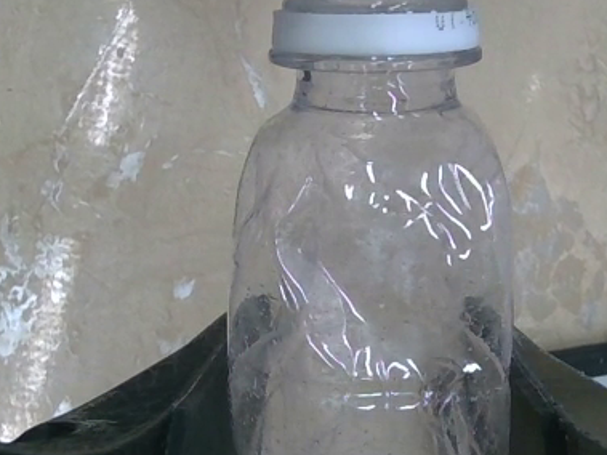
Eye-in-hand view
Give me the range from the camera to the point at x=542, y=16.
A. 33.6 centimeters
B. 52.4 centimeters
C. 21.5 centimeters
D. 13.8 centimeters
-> A. 33.6 centimeters
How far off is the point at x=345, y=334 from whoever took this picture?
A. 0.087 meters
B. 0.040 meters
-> A. 0.087 meters
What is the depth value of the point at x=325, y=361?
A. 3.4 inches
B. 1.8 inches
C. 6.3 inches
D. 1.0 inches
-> A. 3.4 inches
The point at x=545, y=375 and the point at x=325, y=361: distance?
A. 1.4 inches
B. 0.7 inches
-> A. 1.4 inches
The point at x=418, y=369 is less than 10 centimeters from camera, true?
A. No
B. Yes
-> B. Yes
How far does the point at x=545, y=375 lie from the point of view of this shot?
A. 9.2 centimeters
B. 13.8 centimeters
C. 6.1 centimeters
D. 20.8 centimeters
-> A. 9.2 centimeters
